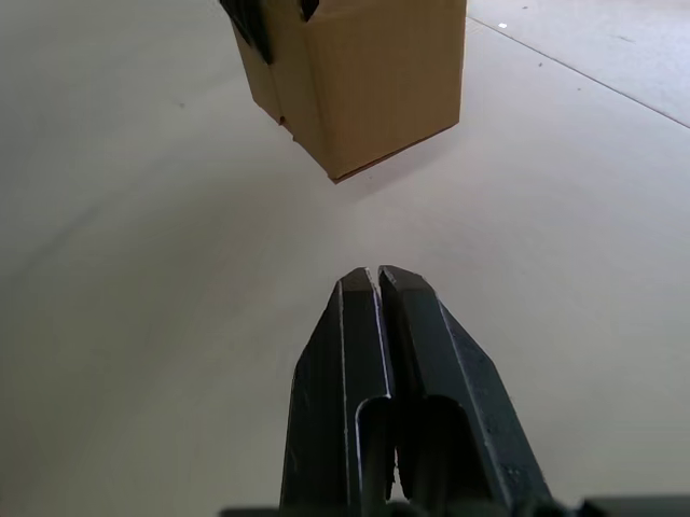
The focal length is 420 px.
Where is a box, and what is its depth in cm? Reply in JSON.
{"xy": [360, 75], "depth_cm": 19.3}
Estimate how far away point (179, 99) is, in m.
0.28
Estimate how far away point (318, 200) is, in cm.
22.2
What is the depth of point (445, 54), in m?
0.21
